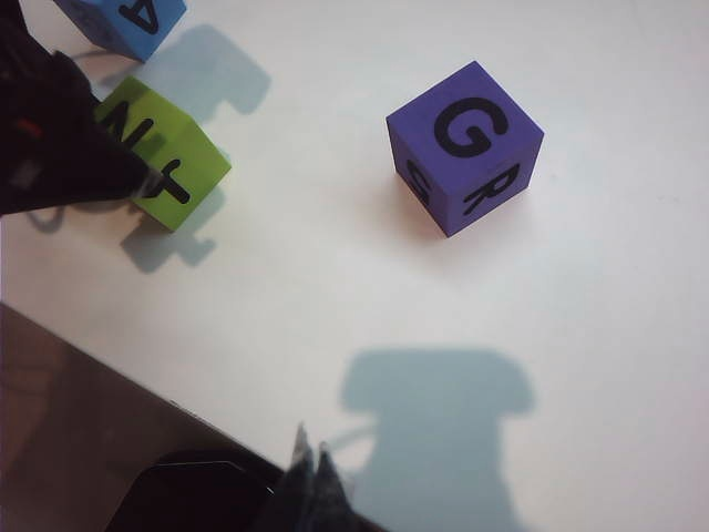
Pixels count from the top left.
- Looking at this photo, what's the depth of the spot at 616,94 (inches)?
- 10.7 inches
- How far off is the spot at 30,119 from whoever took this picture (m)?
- 0.161 metres
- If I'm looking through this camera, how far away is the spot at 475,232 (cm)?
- 25.9 centimetres
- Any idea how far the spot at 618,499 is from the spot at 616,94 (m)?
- 0.200 metres
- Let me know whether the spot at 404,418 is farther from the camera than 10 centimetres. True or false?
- true
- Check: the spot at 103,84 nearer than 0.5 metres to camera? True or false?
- true
